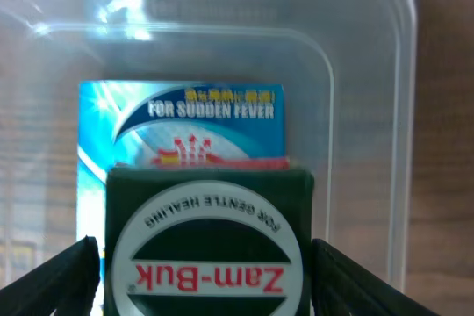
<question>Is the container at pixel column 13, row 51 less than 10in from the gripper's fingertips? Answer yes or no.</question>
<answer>yes</answer>
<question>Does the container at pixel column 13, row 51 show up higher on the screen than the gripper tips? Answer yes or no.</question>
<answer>yes</answer>
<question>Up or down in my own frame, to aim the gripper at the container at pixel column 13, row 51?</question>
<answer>up</answer>
